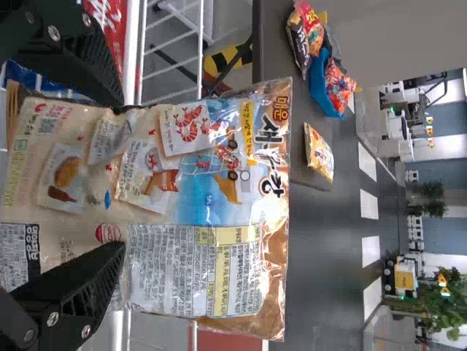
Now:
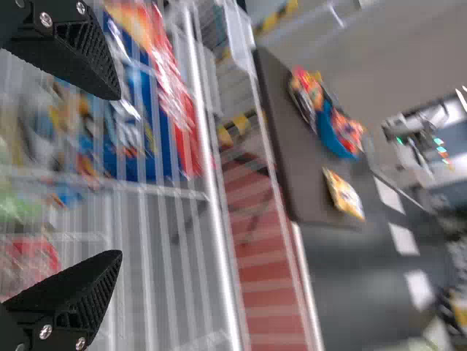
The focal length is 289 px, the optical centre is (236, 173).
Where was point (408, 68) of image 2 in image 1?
[423, 28]
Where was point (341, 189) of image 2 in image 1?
[316, 147]
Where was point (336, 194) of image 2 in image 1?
[310, 152]
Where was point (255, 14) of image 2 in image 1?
out of view
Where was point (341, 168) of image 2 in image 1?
[324, 126]
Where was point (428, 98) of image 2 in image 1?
[433, 68]
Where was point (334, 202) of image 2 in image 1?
[308, 161]
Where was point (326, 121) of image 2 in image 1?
[319, 70]
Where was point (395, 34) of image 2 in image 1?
out of view
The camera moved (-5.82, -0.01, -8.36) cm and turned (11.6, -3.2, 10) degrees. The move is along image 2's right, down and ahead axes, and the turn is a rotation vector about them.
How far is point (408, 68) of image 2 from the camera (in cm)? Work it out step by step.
Same point in image 1: (423, 28)
Lens distortion: small
With the camera's turn undone = (423, 28) rotated by (-11.6, 3.2, -10) degrees = (407, 62)
Parallax in y = 62 − 68 = -6 px, too small to triangulate
Depth ≈ 150.9 cm
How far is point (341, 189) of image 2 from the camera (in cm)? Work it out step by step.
Same point in image 1: (316, 147)
Lens distortion: small
With the camera's turn undone = (316, 147) rotated by (-11.6, 3.2, -10) degrees = (333, 190)
Parallax in x = 333 − 341 = -8 px, too small to triangulate
Depth ≈ 121.2 cm
